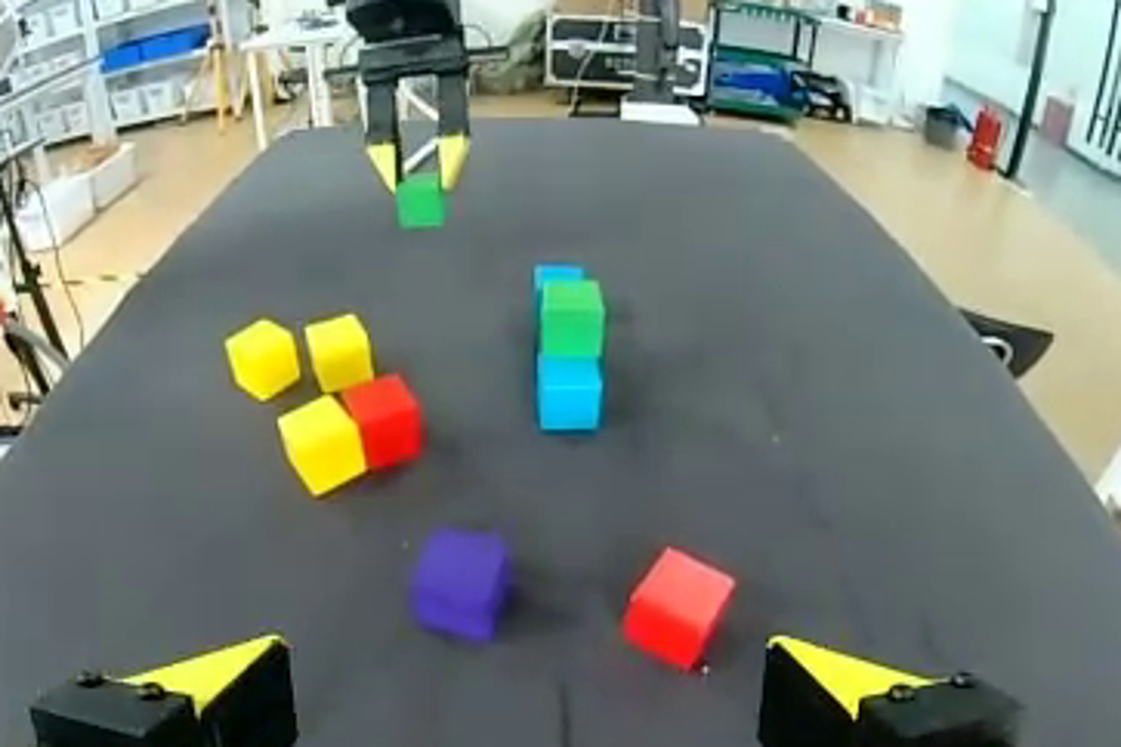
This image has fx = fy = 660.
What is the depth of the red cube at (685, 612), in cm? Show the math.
True span ≈ 3.3 cm
Edge pixels: (633, 589), (718, 627)
Span in pixels = √((718 − 633)² + (627 − 589)²) = 93 px
Depth = focal length × true span / span in pixels = 660 × 3.3 / 93 = 23.4 cm
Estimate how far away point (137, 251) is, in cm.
227.7
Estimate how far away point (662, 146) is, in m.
0.71
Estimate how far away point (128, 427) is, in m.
0.33
